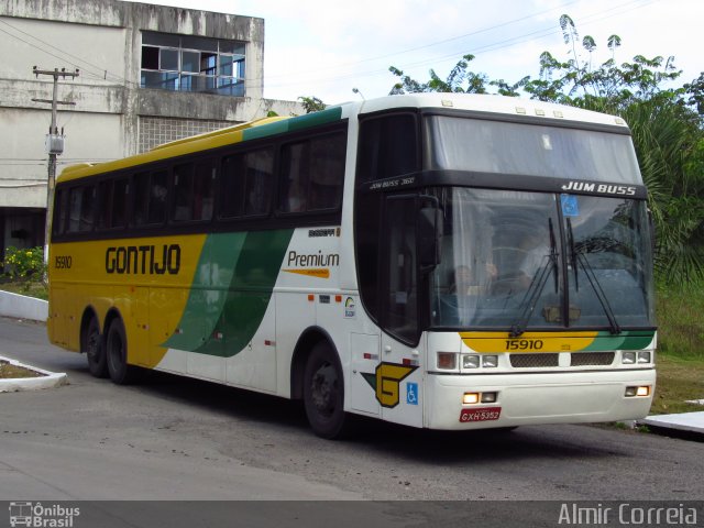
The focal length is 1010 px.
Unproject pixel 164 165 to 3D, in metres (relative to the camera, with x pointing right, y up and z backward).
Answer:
(-2.69, 1.41, -14.50)

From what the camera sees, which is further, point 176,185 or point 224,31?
point 224,31

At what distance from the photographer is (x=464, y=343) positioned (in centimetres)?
897

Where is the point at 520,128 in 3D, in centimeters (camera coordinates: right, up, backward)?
(164, 132, -981)

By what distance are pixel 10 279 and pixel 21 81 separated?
29.6 ft

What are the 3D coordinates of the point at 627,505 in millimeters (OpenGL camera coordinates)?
(2112, -1851, -7762)

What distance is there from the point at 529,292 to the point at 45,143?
3834 centimetres

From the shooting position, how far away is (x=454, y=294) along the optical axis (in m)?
9.06

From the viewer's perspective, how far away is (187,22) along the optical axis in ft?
166

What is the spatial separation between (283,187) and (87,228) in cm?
672

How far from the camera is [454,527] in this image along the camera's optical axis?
710 cm

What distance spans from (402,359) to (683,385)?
725cm

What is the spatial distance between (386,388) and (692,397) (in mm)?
6229

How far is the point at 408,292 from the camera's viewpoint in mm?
9328

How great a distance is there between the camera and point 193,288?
44.3 feet

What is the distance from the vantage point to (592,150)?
10.1m

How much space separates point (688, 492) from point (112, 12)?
44387 millimetres

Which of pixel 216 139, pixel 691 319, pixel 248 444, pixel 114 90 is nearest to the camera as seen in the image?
pixel 248 444

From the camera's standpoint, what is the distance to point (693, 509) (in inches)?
302

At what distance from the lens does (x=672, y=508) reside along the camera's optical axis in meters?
7.68

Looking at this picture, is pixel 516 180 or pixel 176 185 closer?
pixel 516 180

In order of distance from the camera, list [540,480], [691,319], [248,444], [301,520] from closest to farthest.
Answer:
1. [301,520]
2. [540,480]
3. [248,444]
4. [691,319]

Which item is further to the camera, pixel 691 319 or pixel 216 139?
pixel 691 319
